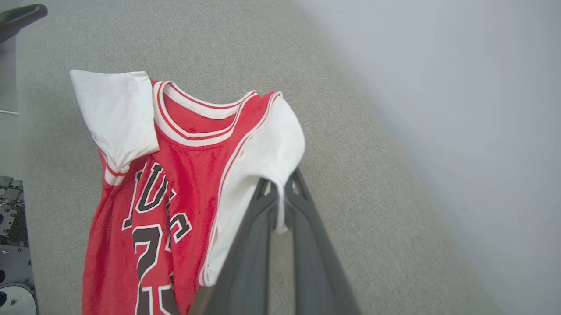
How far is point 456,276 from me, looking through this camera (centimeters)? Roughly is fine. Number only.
29
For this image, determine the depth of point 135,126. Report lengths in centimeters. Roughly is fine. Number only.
25
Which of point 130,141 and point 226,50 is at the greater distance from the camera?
point 226,50
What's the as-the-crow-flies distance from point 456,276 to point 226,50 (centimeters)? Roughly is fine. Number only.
49
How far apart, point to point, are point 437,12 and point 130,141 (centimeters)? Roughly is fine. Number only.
53
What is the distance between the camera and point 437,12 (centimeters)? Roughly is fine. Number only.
37
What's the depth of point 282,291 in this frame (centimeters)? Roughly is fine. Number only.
23
